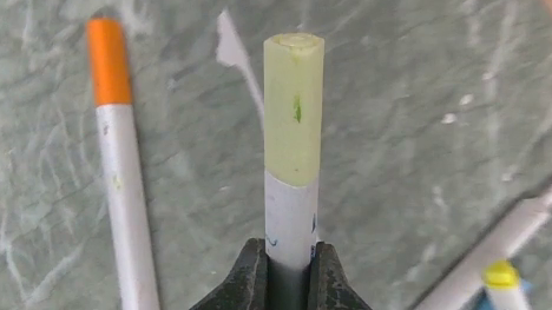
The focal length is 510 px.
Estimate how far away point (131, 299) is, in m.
0.190
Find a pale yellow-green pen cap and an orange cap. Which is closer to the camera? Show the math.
Pale yellow-green pen cap: pixel (294, 51), depth: about 9.6 cm
Orange cap: pixel (106, 45), depth: about 18.1 cm
Compare the depths: 9.6 < 18.1
Answer: pale yellow-green pen cap
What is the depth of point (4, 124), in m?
0.185
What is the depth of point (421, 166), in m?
0.209
